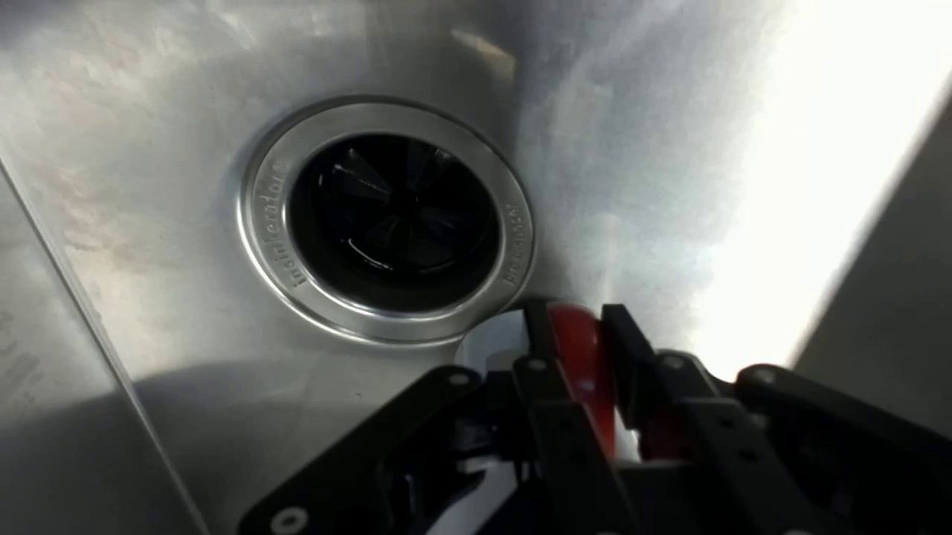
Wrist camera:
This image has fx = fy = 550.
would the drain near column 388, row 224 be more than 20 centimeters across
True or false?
False
